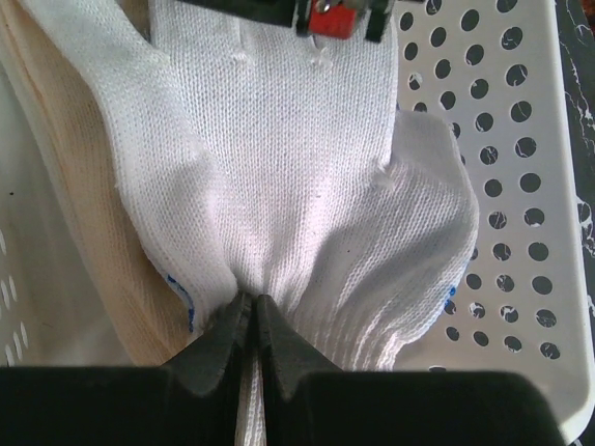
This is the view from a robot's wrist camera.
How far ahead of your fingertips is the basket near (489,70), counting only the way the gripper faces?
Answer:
9.3 cm
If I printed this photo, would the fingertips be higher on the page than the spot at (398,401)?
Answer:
yes
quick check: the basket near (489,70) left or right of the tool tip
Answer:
right
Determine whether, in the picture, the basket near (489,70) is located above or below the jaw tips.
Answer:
above
